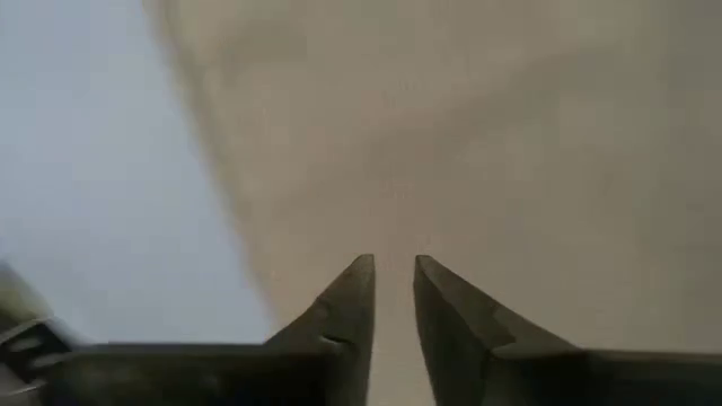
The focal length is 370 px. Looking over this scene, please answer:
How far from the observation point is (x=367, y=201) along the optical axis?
0.183 metres

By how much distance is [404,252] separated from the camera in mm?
185

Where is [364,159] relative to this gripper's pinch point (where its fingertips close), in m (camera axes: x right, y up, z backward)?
(-0.008, 0.040, -0.068)

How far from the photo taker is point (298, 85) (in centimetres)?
17.6

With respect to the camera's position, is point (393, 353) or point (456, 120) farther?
point (393, 353)

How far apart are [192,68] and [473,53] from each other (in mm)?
140

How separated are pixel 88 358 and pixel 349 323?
3.9 cm

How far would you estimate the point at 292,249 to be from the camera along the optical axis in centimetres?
20.3

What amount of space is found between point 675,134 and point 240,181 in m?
0.196

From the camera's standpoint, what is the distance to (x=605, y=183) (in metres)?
0.150

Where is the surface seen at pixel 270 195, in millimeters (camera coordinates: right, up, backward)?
(-49, 5, -198)

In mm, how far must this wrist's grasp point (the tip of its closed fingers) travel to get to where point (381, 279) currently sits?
86

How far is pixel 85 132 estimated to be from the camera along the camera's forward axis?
222 mm

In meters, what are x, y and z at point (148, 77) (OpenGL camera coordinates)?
(-0.115, 0.069, -0.198)

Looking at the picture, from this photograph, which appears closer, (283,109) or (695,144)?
(695,144)

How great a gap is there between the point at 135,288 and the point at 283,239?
0.125 metres

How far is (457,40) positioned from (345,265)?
0.121 meters

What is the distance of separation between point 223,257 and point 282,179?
66mm

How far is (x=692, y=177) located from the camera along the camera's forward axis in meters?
0.142

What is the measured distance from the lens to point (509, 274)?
0.173m

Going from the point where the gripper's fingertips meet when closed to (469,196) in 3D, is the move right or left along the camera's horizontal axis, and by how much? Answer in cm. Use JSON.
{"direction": "right", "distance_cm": 4.0}

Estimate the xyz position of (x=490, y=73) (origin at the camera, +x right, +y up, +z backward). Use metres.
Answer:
(0.054, 0.054, -0.151)

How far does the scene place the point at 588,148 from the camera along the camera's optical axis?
149mm

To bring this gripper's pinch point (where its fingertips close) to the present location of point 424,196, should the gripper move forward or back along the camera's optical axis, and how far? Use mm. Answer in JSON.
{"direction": "forward", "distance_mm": 65}
